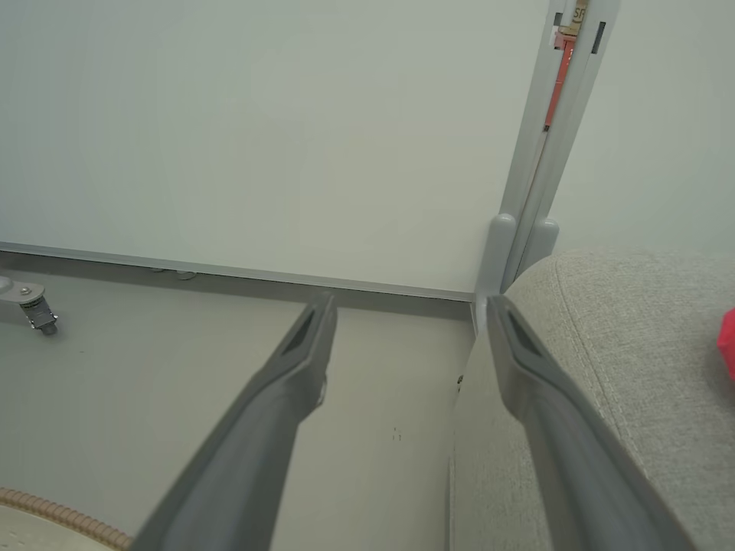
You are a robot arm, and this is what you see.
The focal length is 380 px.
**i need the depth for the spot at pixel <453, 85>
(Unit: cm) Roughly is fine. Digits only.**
48

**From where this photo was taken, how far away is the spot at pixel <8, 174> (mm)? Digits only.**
643

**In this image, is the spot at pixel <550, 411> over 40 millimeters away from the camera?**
yes

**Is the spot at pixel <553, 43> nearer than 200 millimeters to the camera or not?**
no

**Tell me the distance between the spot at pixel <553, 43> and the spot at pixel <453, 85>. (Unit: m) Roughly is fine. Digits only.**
0.13

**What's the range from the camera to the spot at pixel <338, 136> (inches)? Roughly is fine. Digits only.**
21

